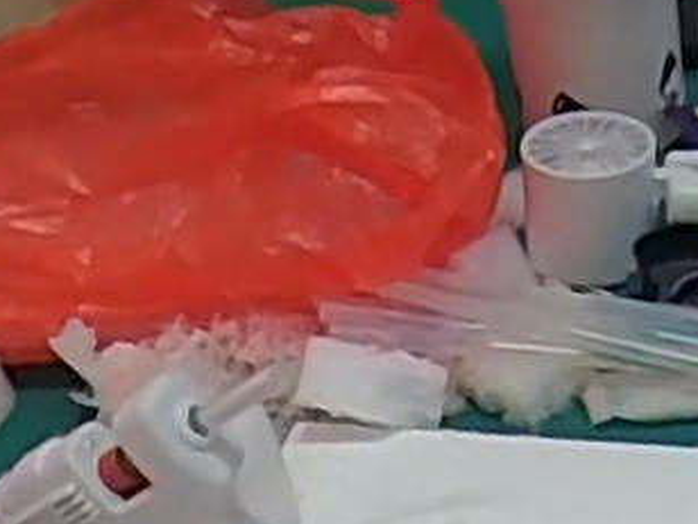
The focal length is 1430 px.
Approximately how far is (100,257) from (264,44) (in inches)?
4.33

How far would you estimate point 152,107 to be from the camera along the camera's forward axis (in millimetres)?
611

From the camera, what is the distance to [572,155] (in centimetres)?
56.8

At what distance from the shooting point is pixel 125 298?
0.58 m

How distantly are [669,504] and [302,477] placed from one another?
0.13 meters

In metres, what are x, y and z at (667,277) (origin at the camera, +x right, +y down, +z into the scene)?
(0.123, 0.006, 0.552)

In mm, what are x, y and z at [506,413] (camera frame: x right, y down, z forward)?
(58, 56, 527)

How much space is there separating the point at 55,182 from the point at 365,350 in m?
0.19

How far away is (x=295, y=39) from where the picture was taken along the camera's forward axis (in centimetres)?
58.1

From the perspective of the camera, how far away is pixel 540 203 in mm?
569

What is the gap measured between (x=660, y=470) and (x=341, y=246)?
14.0 centimetres

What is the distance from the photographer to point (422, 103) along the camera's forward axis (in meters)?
0.49

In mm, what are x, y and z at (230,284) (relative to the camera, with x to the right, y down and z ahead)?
(-46, 9, 556)

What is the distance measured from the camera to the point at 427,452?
1.654ft

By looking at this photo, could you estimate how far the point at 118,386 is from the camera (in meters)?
0.54

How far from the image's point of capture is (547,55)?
0.62 m

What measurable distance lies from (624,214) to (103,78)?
0.756 feet
